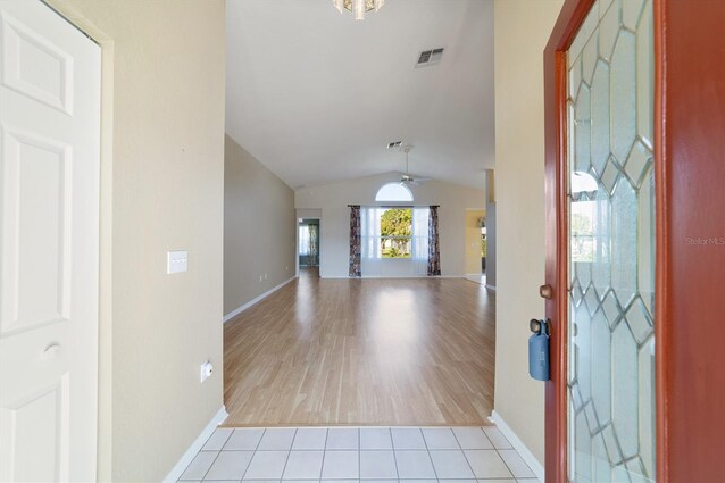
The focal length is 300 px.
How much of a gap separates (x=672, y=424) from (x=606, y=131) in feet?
2.29

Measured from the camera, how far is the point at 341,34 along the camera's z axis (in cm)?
257

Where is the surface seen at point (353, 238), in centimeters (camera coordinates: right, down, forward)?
(-27, -11, 956)

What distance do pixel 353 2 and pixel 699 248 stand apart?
1.86 metres

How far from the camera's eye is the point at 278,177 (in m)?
7.38

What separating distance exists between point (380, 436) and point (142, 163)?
1849 millimetres

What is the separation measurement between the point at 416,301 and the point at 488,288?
2.48 m

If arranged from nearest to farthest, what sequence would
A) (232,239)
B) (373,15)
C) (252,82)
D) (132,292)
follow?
(132,292) → (373,15) → (252,82) → (232,239)

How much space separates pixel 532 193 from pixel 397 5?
1865 millimetres

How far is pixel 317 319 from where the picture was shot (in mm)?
4475

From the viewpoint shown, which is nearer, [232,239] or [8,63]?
[8,63]

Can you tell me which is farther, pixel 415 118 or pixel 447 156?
pixel 447 156

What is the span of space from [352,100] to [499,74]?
91.0 inches

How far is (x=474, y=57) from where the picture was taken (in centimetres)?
313

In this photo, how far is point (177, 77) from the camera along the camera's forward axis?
148cm

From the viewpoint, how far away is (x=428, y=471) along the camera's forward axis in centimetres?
152

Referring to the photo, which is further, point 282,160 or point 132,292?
point 282,160

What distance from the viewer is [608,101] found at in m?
0.81

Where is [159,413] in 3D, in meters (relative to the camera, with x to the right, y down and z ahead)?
(-0.90, 0.76, 1.35)

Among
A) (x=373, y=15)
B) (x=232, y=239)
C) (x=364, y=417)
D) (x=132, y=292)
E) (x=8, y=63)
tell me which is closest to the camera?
(x=8, y=63)

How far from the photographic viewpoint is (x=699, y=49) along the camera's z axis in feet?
1.67

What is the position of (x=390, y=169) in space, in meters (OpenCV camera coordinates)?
(0.83, -2.13, 9.00)

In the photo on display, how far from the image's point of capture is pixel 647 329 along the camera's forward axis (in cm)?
67
